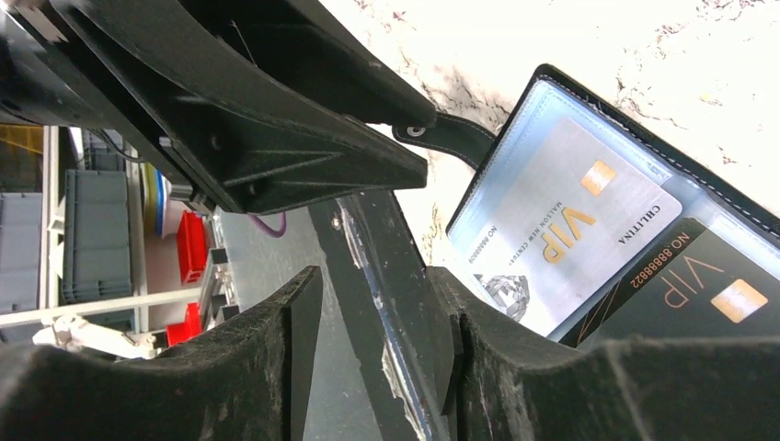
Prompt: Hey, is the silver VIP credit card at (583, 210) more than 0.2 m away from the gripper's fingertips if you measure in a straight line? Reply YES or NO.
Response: NO

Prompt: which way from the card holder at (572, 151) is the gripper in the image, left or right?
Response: left

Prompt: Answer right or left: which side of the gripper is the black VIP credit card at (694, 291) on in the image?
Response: right

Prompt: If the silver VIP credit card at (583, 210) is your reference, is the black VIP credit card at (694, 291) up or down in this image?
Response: down

